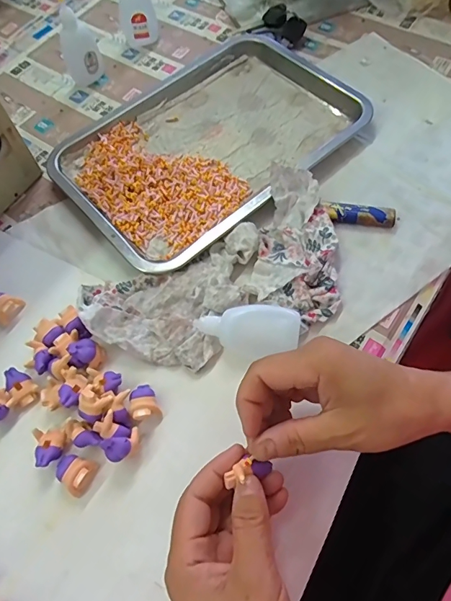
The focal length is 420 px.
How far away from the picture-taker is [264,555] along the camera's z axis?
0.23 m

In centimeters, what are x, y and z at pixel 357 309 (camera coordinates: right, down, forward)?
(11.5, 0.8, 37.1)

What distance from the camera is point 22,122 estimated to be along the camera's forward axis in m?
0.51

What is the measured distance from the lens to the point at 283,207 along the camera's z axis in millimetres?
411

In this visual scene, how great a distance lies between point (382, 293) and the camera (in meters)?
0.38

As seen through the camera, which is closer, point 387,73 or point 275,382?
point 275,382

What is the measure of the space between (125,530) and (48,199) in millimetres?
329

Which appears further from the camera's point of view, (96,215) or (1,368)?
(96,215)

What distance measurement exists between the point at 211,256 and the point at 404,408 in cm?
21.4

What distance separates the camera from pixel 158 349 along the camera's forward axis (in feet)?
1.16

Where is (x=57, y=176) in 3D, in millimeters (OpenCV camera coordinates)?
(-174, -128, 440)

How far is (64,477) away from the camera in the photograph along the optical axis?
0.31 m

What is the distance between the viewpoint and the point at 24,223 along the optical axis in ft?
1.42

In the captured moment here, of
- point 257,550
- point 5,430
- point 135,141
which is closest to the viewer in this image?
point 257,550

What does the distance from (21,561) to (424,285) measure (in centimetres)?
38.4

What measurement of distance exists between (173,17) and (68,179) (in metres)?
0.31

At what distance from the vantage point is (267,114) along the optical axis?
19.09 inches

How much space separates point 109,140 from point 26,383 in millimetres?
274

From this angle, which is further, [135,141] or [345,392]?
[135,141]

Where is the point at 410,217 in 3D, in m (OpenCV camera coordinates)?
(0.178, -0.079, 0.409)

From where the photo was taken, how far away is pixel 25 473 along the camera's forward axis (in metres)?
0.32

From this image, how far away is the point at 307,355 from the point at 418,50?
45.9cm

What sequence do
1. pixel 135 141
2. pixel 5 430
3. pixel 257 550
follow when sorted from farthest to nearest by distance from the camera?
pixel 135 141 → pixel 5 430 → pixel 257 550
